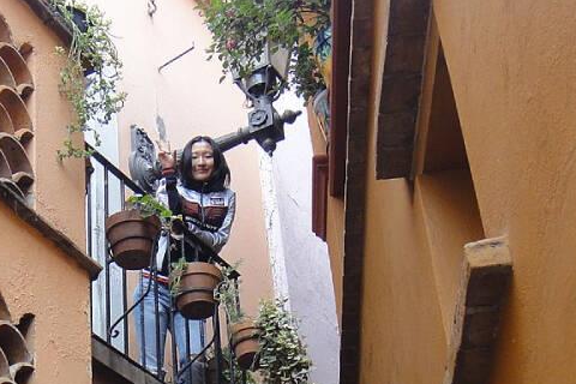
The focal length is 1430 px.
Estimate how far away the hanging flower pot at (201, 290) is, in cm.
815.6
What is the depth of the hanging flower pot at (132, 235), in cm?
755.9
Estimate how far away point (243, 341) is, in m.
8.680
